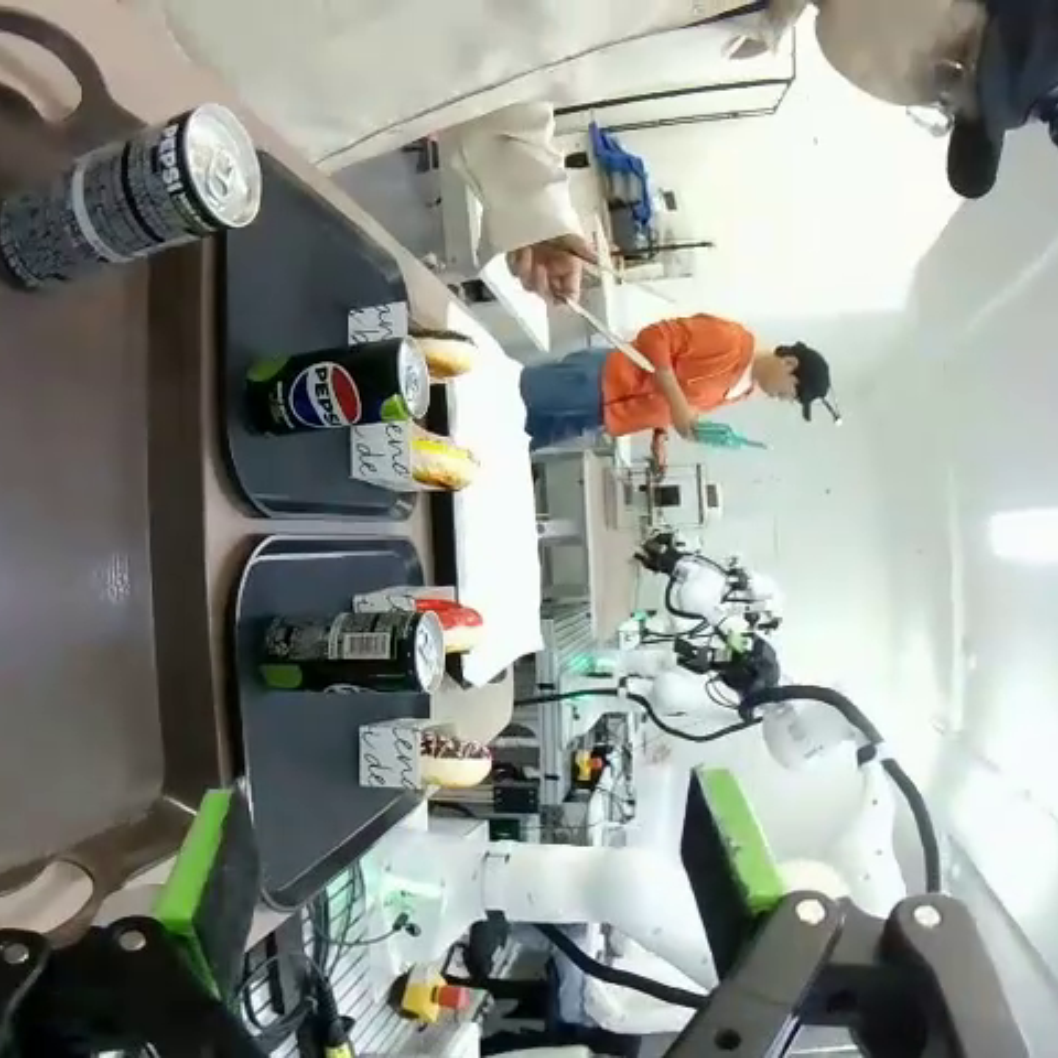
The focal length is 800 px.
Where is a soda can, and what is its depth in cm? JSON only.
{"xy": [391, 651], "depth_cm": 49.0}
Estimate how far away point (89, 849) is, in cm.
34.1
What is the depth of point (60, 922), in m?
0.314
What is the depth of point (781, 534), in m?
3.959
